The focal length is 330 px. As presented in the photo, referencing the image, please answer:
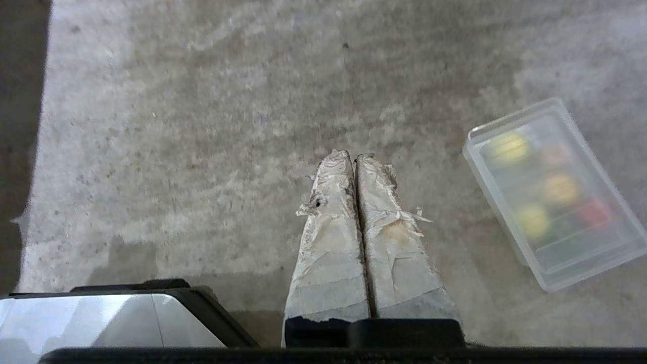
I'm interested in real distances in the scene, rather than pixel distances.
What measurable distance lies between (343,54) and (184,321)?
0.595 metres

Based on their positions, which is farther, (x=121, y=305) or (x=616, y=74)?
(x=616, y=74)

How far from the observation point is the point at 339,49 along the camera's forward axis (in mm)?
718

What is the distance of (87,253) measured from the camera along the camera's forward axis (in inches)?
26.40

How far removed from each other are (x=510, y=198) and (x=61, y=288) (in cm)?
88.1

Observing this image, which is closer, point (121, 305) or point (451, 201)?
point (121, 305)

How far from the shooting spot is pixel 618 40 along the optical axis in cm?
66.1

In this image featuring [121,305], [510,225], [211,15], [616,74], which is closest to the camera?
[121,305]

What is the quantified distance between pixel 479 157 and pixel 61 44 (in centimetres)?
98.9

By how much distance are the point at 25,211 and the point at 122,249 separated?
9.84 inches

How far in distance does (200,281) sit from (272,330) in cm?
17.1

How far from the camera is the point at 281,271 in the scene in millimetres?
625

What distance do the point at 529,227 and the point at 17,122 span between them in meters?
1.102

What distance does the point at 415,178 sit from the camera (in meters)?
0.638

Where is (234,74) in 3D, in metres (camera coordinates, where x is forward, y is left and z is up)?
(0.730, 0.199, 0.248)

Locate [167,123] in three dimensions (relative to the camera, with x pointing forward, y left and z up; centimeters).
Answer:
(71.9, 34.5, 13.5)

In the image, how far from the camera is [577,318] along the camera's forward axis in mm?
557

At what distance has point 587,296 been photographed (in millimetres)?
563

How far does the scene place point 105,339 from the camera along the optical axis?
377mm

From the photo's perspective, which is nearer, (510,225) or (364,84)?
(510,225)

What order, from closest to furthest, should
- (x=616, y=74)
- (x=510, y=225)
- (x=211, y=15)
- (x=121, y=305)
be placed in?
1. (x=121, y=305)
2. (x=510, y=225)
3. (x=616, y=74)
4. (x=211, y=15)

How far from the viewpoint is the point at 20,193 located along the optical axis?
71.5 centimetres

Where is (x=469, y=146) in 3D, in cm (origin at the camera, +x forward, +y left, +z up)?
(56.7, -25.7, 6.5)
